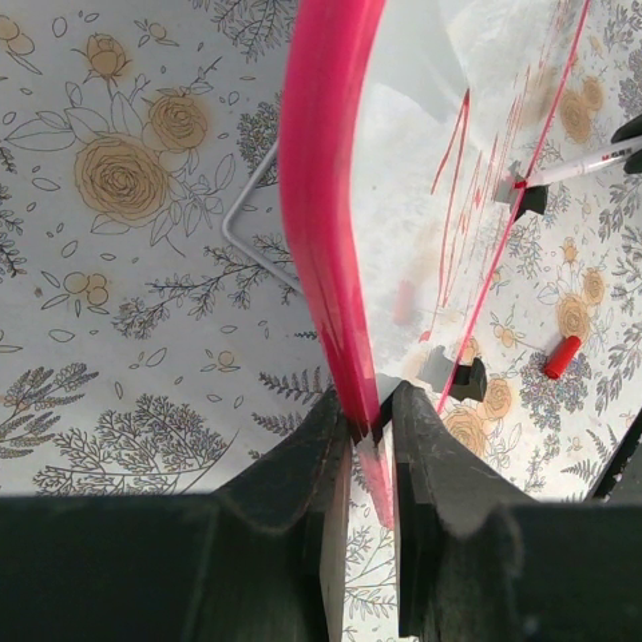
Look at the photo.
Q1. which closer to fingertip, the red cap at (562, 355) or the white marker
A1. Between the white marker and the red cap at (562, 355), the end-of-arm tool is nearest to the white marker.

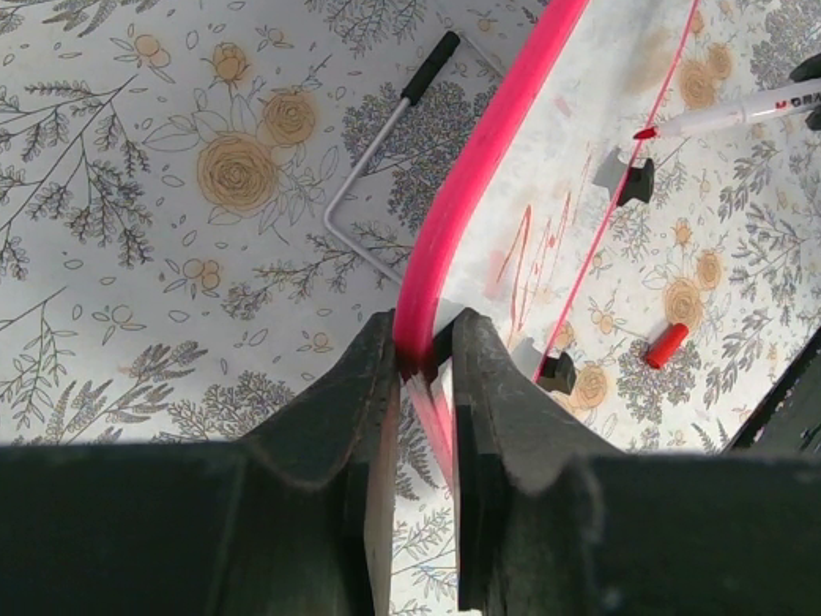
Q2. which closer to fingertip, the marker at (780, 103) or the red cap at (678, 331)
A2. Between the red cap at (678, 331) and the marker at (780, 103), the end-of-arm tool is nearest to the marker.

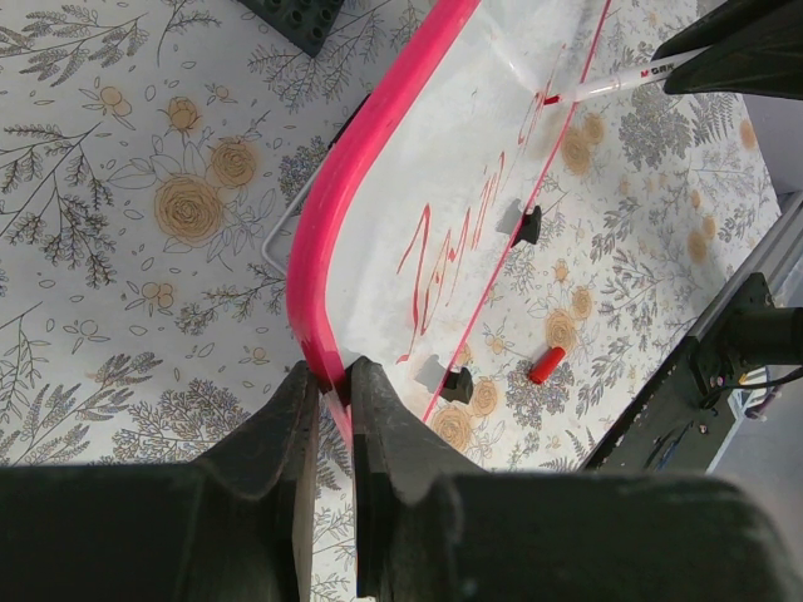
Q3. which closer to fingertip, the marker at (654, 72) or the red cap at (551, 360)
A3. Between the red cap at (551, 360) and the marker at (654, 72), the end-of-arm tool is nearest to the marker.

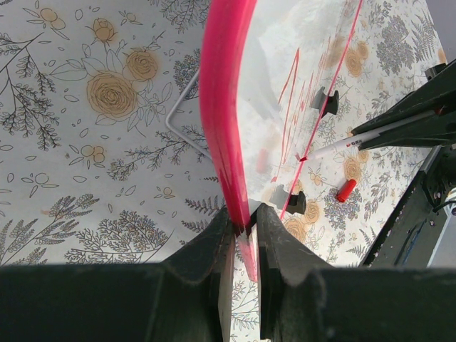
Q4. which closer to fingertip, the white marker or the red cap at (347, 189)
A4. Between the red cap at (347, 189) and the white marker, the end-of-arm tool is nearest to the white marker.

